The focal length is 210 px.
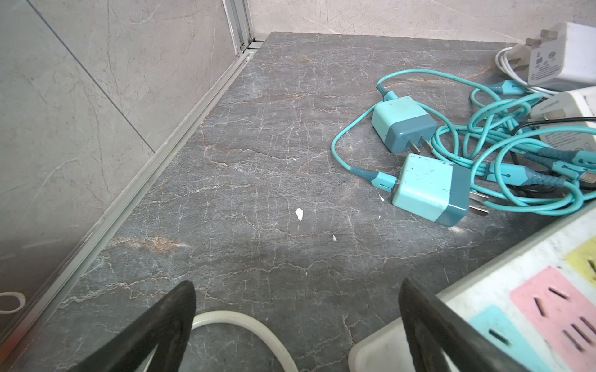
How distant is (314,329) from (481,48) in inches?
16.04

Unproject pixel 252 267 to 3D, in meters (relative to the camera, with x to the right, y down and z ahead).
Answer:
(-0.034, 0.063, 0.154)

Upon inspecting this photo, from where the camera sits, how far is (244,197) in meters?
0.189

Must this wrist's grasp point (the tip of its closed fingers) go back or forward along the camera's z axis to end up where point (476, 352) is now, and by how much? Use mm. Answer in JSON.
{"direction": "back", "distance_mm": 36}

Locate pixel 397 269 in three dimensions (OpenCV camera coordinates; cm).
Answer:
(7.0, 6.1, 14.6)

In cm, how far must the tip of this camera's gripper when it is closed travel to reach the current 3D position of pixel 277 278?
5.9

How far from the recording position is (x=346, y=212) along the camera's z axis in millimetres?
174

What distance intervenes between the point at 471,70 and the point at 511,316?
0.286m

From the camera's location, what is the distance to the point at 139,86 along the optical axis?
0.263 metres

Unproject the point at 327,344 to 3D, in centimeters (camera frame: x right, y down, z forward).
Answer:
(1.7, 9.5, 12.5)

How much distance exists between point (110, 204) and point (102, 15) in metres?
0.191

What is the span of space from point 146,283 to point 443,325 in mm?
182

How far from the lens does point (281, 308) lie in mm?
138

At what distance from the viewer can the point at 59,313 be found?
146mm

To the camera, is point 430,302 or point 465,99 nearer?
point 430,302

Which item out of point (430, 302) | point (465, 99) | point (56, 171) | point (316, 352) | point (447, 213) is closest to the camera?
point (430, 302)

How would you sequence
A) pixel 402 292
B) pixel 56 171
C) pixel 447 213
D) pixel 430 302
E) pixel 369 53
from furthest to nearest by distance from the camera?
pixel 369 53, pixel 56 171, pixel 447 213, pixel 402 292, pixel 430 302

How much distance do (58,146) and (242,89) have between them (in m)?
0.197

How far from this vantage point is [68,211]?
215mm

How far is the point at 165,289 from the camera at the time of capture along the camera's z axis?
15.0 centimetres

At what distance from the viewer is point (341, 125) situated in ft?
0.767

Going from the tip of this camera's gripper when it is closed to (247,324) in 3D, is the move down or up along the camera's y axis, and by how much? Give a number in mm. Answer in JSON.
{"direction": "down", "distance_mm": 38}

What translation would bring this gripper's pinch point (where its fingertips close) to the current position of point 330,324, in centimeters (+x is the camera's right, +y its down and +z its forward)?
(2.1, 3.7, 3.7)

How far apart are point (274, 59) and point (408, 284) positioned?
1.098 ft

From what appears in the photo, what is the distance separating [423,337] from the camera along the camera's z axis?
0.271 feet

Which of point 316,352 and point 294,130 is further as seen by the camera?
point 294,130
